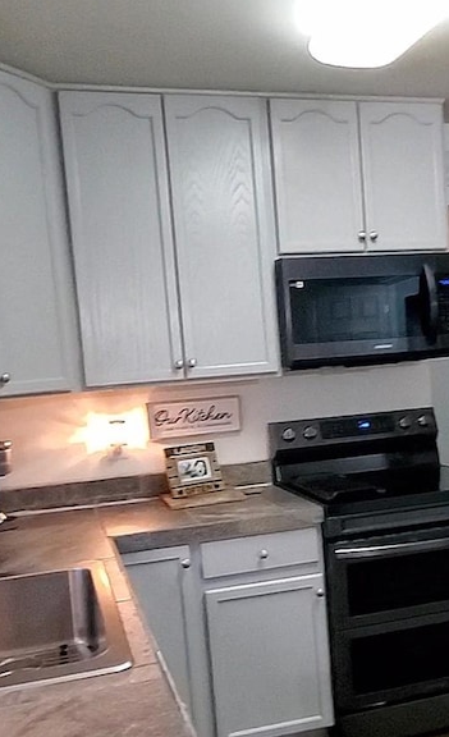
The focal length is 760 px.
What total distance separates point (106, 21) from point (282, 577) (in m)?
1.70

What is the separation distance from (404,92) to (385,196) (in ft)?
1.19

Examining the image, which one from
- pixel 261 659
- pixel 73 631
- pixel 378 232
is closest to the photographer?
pixel 73 631

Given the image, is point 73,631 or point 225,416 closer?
point 73,631

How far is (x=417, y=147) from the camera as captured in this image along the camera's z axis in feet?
9.80

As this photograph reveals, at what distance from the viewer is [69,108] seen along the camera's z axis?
2.67 meters

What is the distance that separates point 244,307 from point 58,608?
1.36 meters

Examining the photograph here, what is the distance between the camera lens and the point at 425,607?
8.13 feet

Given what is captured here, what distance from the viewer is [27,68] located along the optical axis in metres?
2.54

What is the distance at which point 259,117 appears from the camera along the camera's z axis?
2.85 metres

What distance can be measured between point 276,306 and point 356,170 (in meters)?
0.58

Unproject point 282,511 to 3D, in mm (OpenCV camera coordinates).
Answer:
(192, 476, 2480)

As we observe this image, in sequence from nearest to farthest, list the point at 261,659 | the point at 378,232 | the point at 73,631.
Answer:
the point at 73,631 → the point at 261,659 → the point at 378,232

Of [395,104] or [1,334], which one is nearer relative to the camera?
[1,334]

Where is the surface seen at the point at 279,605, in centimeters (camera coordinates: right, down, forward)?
(18, 78, 241)

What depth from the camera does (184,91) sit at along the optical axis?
279cm

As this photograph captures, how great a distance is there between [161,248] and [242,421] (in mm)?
753

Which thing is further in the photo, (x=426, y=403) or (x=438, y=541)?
(x=426, y=403)

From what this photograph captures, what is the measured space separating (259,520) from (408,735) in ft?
3.10

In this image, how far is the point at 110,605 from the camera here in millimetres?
1501

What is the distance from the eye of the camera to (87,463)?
2906 millimetres

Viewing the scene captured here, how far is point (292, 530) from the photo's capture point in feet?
7.98

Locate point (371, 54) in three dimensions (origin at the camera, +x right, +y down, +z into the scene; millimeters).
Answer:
(392, -815, 2144)
